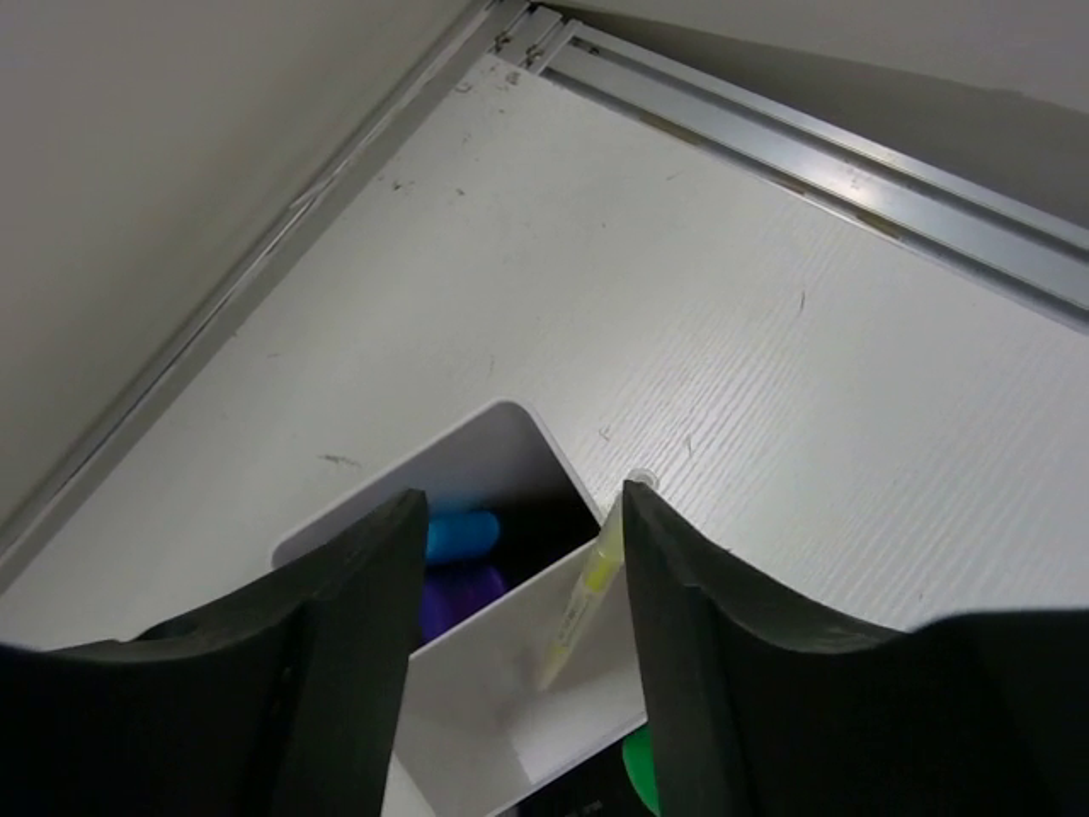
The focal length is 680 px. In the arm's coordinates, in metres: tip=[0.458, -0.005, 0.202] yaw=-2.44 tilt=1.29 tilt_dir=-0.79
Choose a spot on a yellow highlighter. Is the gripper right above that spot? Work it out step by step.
Yellow highlighter: pixel (603, 565)
Going straight down, the gripper lands at: (586, 553)
Error right in the picture ≈ 0.005 m
Error up in the picture ≈ -0.004 m
Picture right, in the arm's axes = (cos(yaw), sin(yaw)) = (cos(-2.44), sin(-2.44)) = (-0.764, -0.645)
Picture up, in the arm's axes = (-sin(yaw), cos(yaw)) = (0.645, -0.764)
Move = error right × picture right + error up × picture up = 0.005 × (-0.764, -0.645) + (-0.004) × (0.645, -0.764) = (-0.006, 0.000) m
Goal = tip + move = (0.458, -0.005) + (-0.006, 0.000) = (0.452, -0.005) m
Length of the move = √((-0.006)² + 0.000²) = 0.006 m
Lined up (within 0.02 m)? 0.006 < 0.02, so yes
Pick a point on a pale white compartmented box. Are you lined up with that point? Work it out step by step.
Pale white compartmented box: pixel (482, 739)
Going straight down, the gripper lands at: (586, 553)
Error right in the picture ≈ -0.064 m
Error up in the picture ≈ -0.056 m
Picture right, in the arm's axes = (cos(yaw), sin(yaw)) = (cos(-2.44), sin(-2.44)) = (-0.764, -0.645)
Picture up, in the arm's axes = (-sin(yaw), cos(yaw)) = (0.645, -0.764)
Move = error right × picture right + error up × picture up = -0.064 × (-0.764, -0.645) + (-0.056) × (0.645, -0.764) = (0.013, 0.084) m
Goal = tip + move = (0.458, -0.005) + (0.013, 0.084) = (0.471, 0.079) m
Length of the move = √(0.013² + 0.084²) = 0.085 m
Lined up (within 0.02 m)? 0.085 ≥ 0.02, so no
